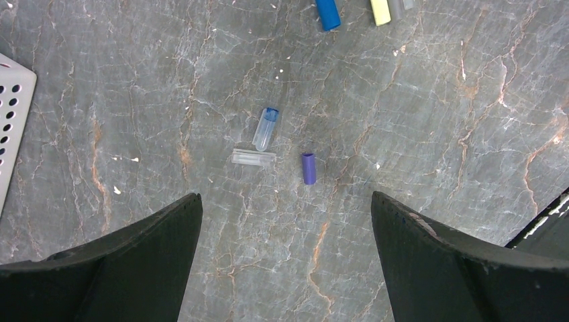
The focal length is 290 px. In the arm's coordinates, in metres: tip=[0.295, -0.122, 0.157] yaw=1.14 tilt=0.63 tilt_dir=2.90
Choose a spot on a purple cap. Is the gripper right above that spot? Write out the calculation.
Purple cap: at (308, 162)
Where the gripper would land: (306, 142)
Gap right in the picture ~ 0.003 m
Gap up in the picture ~ -0.018 m
Picture right, in the arm's axes = (cos(yaw), sin(yaw)) = (cos(1.14), sin(1.14)) = (0.418, 0.909)
Picture up, in the arm's axes = (-sin(yaw), cos(yaw)) = (-0.909, 0.418)
Move = gap right * picture right + gap up * picture up = 0.003 * (0.418, 0.909) + (-0.018) * (-0.909, 0.418) = (0.018, -0.005) m
New position = tip + move = (0.295, -0.122) + (0.018, -0.005) = (0.313, -0.127) m
Length of the move = sqrt(0.018**2 + (-0.005)**2) = 0.019 m
Lined up (within 0.02 m)? 0.019 < 0.02, so yes
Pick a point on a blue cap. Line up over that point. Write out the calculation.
Blue cap: at (329, 23)
Where the gripper would land: (306, 142)
Gap right in the picture ~ 0.019 m
Gap up in the picture ~ 0.105 m
Picture right, in the arm's axes = (cos(yaw), sin(yaw)) = (cos(1.14), sin(1.14)) = (0.418, 0.909)
Picture up, in the arm's axes = (-sin(yaw), cos(yaw)) = (-0.909, 0.418)
Move = gap right * picture right + gap up * picture up = 0.019 * (0.418, 0.909) + 0.105 * (-0.909, 0.418) = (-0.088, 0.061) m
New position = tip + move = (0.295, -0.122) + (-0.088, 0.061) = (0.207, -0.061) m
Length of the move = sqrt((-0.088)**2 + 0.061**2) = 0.107 m
Lined up already (within 0.02 m)? 0.107 >= 0.02, so no
